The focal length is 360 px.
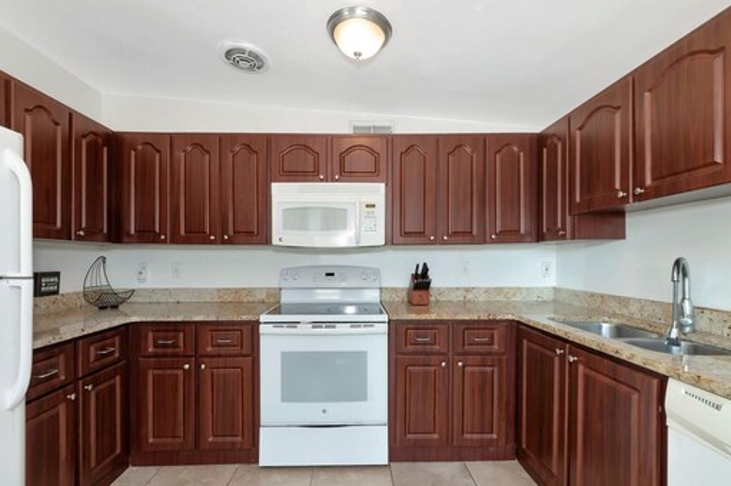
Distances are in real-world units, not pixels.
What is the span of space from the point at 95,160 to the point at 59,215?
0.50 m

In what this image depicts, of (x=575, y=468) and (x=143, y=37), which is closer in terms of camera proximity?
(x=575, y=468)

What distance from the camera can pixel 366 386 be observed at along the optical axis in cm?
219

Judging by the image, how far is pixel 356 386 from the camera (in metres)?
2.18

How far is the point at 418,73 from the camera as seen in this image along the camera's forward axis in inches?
87.2

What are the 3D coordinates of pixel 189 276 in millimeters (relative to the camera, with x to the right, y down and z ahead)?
(-1355, 262, 2766)

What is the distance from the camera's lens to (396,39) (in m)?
1.88

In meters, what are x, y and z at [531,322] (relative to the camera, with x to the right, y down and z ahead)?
(0.93, 0.45, 2.06)

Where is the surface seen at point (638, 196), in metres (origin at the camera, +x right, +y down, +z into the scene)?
(1.20, -0.20, 1.64)

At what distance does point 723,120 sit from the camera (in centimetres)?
128

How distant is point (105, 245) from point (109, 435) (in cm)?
132

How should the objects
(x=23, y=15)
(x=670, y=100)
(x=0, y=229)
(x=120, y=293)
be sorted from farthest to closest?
1. (x=120, y=293)
2. (x=23, y=15)
3. (x=670, y=100)
4. (x=0, y=229)

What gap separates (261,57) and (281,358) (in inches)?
69.9

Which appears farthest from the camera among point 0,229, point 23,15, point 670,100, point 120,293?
point 120,293

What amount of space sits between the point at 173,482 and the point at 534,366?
2.15m

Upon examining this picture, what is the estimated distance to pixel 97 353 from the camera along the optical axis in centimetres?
187

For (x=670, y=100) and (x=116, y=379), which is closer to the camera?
(x=670, y=100)

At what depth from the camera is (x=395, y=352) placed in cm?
223

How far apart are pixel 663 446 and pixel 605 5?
66.4 inches

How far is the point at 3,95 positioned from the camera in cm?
161

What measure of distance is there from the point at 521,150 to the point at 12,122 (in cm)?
284

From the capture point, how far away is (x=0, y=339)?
1087 mm

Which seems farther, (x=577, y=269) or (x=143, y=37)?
(x=577, y=269)
